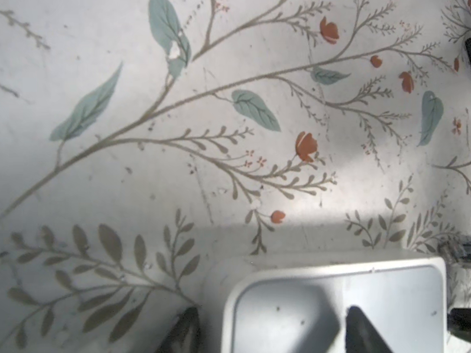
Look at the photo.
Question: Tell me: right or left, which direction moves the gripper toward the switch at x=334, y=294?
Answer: Right

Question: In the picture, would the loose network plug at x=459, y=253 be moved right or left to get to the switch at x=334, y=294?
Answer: Left

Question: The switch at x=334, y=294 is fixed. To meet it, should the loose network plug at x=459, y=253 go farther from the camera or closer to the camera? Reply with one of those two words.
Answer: Closer

